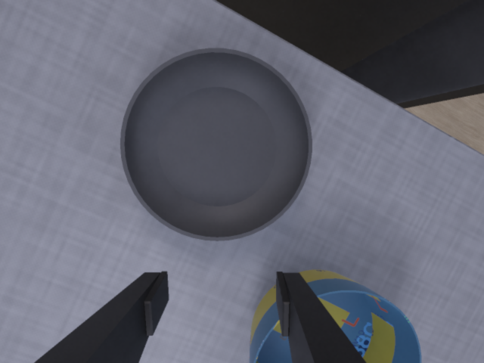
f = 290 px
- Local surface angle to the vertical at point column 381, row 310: 10°
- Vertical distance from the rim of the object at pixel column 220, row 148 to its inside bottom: 2 cm
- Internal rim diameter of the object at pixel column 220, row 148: 12 cm
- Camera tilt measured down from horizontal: 80°
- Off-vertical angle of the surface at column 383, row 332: 11°
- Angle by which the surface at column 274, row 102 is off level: 40°
